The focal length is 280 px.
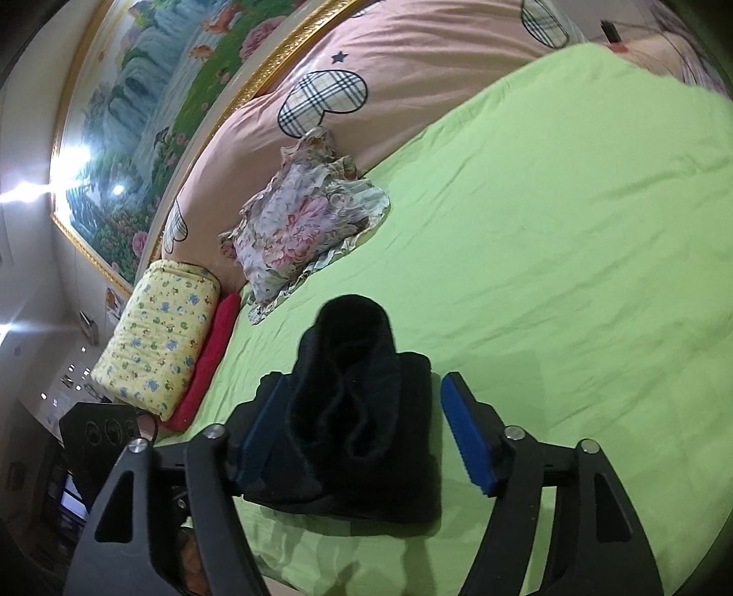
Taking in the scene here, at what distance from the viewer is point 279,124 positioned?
0.506m

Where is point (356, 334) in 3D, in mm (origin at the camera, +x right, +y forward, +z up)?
(-5, 163, -18)

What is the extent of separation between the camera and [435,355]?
22.2cm

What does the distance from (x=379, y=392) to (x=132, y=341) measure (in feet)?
2.710

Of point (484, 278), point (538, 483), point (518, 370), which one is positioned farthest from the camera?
point (484, 278)

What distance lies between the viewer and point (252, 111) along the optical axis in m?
0.523

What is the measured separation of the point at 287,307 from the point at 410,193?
1.067 ft

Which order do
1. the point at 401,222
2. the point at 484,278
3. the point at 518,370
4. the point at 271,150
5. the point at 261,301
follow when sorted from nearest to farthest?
the point at 518,370 < the point at 484,278 < the point at 401,222 < the point at 271,150 < the point at 261,301

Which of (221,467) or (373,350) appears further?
(373,350)

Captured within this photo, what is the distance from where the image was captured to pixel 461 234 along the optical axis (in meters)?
0.293

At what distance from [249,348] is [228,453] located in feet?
1.877

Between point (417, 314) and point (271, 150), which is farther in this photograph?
point (271, 150)

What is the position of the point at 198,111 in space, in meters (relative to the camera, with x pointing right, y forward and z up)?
(-0.531, 0.629, 0.613)

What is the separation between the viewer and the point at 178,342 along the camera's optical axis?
2.181 feet

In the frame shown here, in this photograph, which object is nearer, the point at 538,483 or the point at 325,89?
the point at 538,483

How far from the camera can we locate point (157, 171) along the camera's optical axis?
769mm

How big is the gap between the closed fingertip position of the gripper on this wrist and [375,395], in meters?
0.023

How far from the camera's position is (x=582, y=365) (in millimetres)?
124

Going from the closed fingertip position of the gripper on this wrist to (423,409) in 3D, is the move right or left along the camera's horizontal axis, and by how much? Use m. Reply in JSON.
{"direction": "right", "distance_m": 0.037}

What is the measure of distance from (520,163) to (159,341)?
89.9cm

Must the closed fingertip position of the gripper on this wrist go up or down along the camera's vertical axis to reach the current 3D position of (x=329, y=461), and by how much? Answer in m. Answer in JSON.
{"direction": "down", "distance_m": 0.040}

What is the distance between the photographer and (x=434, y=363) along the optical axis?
0.219 meters

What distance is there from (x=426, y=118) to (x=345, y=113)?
0.544 ft

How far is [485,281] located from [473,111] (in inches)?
15.72

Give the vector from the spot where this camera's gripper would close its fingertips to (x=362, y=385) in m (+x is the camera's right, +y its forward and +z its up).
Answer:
(-0.002, 0.023, -0.009)

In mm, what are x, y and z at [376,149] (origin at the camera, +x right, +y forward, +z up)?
(25, 526, 319)

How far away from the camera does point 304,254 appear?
22.05 inches
